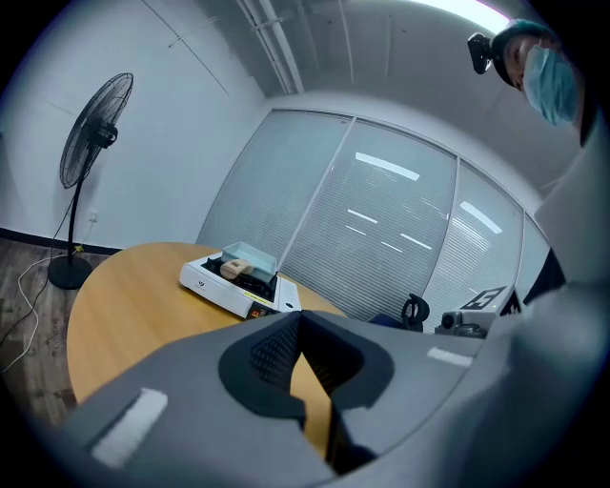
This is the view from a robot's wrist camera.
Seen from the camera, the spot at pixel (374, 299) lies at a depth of 95.7cm.
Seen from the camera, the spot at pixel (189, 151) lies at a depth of 113.3cm.
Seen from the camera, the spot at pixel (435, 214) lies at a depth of 90.6cm.
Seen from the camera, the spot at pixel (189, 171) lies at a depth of 122.5cm.
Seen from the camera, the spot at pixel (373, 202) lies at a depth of 105.7cm.
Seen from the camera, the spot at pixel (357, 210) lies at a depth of 108.2cm.
